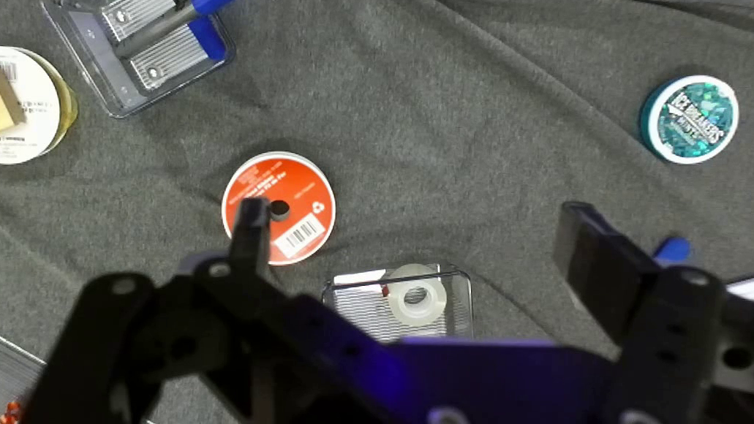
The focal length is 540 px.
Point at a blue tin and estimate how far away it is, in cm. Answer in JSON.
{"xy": [692, 118], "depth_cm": 48.1}
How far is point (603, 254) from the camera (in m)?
0.14
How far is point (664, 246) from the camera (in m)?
0.52
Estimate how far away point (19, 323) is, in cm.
51.5
